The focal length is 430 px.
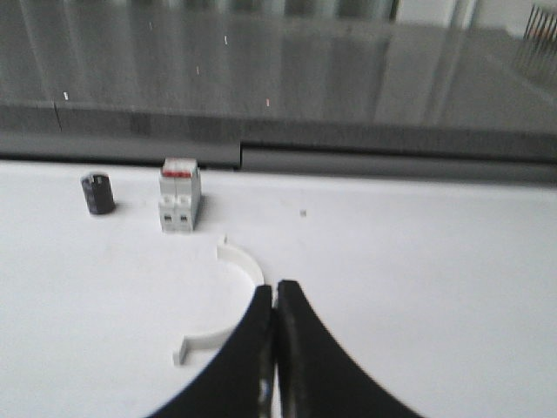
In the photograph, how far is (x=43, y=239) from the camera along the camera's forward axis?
474 millimetres

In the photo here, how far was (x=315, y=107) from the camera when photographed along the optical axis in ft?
1.897

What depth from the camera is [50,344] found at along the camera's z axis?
0.370m

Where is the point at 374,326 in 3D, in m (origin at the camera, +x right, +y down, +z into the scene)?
(0.093, 0.119, 0.403)

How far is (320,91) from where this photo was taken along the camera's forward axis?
2.066 feet

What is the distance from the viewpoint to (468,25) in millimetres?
1044

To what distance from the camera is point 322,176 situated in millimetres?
608

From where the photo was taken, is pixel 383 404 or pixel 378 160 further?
pixel 378 160

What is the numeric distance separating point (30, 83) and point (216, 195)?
0.298 m

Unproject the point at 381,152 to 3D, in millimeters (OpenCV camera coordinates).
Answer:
(148, -64, 598)

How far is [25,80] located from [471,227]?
61.7cm

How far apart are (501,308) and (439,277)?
0.064 meters

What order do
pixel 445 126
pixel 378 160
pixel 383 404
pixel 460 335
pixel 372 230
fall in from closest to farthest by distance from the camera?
pixel 383 404 → pixel 460 335 → pixel 372 230 → pixel 445 126 → pixel 378 160

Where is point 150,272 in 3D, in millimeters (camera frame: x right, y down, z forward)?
(-128, 75, 443)

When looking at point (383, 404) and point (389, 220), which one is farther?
point (389, 220)

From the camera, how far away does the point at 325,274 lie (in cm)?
45.3

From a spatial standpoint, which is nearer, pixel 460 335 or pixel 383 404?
pixel 383 404

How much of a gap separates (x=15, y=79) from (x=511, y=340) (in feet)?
2.206

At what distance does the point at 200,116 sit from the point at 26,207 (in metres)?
0.235

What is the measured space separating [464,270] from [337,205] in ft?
0.546

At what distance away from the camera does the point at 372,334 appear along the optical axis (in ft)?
1.299

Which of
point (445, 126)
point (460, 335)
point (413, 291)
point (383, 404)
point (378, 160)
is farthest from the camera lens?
point (378, 160)

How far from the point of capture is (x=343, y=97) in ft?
2.022
